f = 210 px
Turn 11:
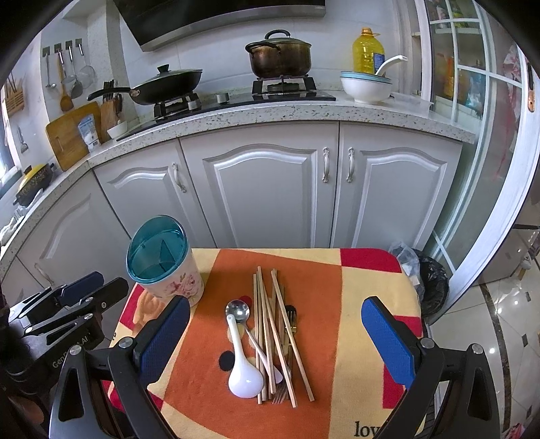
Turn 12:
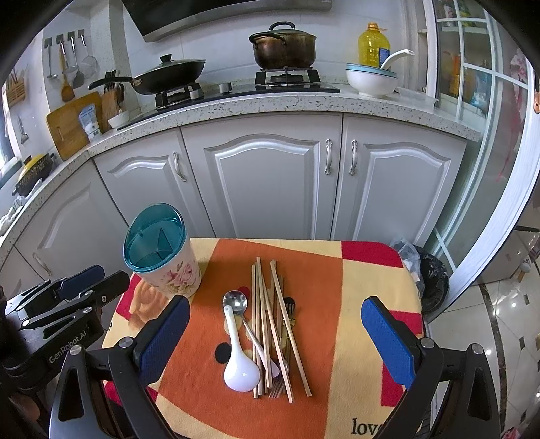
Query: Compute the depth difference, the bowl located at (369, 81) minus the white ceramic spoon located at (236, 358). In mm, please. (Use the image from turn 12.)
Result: 99
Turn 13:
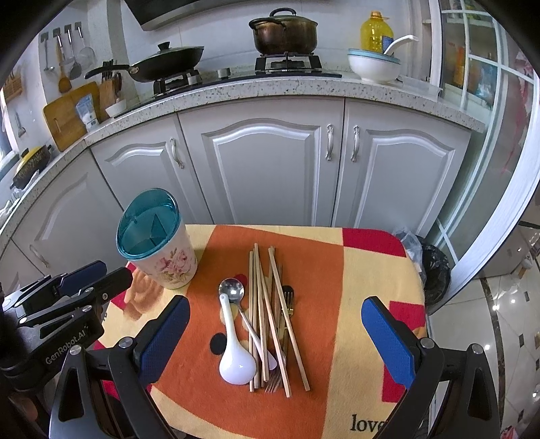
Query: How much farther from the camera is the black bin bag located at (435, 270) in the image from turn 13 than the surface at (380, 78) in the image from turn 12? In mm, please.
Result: 247
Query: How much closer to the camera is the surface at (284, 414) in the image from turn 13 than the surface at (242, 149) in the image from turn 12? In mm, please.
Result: 336
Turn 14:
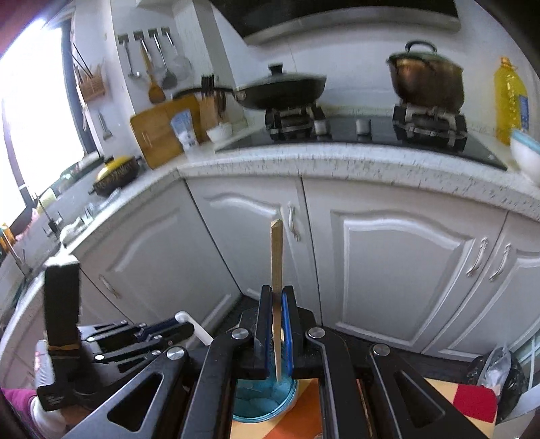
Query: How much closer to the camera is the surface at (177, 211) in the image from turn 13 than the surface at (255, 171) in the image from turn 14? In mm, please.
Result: 155
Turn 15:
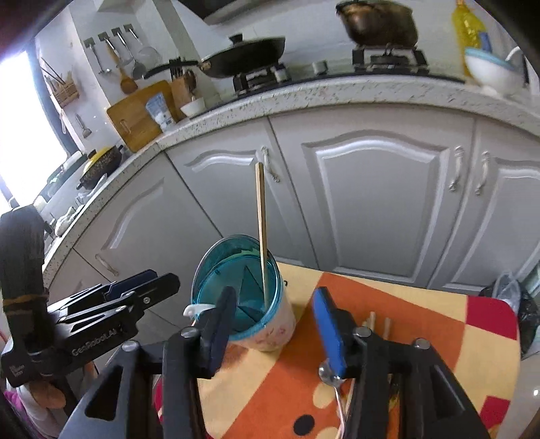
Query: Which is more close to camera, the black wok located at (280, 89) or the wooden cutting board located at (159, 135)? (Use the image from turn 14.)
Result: black wok
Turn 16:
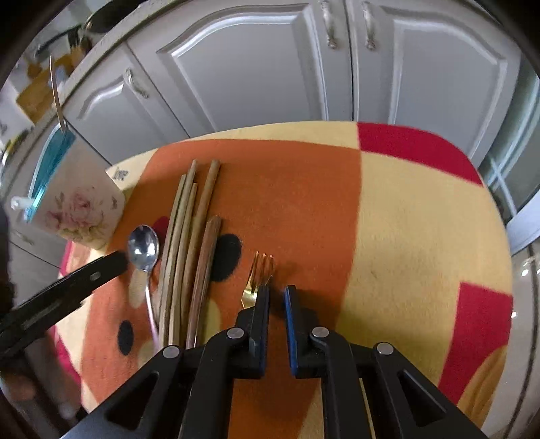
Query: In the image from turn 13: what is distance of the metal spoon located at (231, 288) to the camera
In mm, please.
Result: 319
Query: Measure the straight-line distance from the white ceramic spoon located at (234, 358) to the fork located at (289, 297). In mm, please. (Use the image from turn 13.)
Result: 125
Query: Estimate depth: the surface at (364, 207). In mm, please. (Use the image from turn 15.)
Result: 490
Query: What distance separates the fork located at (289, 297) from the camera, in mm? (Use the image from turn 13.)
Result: 315
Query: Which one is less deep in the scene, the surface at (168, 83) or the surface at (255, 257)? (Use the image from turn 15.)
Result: surface at (255, 257)
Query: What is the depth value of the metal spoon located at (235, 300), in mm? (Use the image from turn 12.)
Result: 328
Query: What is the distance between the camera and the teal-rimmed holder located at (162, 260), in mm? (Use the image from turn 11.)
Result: 323
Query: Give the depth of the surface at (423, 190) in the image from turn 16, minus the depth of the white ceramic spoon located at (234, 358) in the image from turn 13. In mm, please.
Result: -120
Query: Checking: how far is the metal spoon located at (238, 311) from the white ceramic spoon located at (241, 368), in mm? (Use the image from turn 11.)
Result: 98
